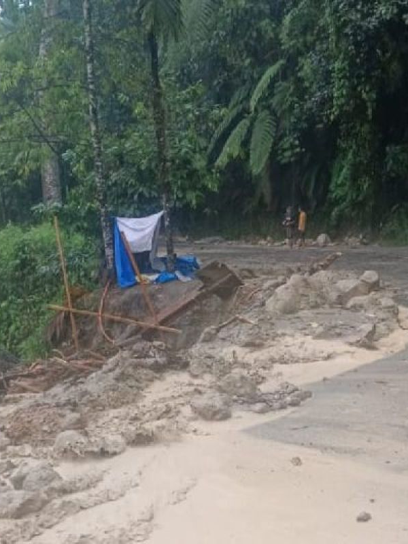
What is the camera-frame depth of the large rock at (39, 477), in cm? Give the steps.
Opposite edges: (20, 487), (59, 473)
Real size across the view ≈ 26.3 cm
Size in pixels = √((59 - 20)² + (487 - 473)²) = 41 px
Focal length ≈ 880 px
Depth = focal length × real size / size in pixels = 880 × 26.3 / 41 = 564.5 cm
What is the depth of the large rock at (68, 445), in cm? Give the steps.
Opposite edges: (52, 444), (88, 444)
Real size across the view ≈ 25.6 cm
Size in pixels = 88 - 52 = 36 px
Depth = focal length × real size / size in pixels = 880 × 25.6 / 36 = 625.8 cm
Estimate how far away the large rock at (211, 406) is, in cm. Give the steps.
Opposite edges: (190, 408), (231, 408)
Real size across the view ≈ 32.7 cm
Size in pixels = 231 - 190 = 41 px
Depth = focal length × real size / size in pixels = 880 × 32.7 / 41 = 701.9 cm
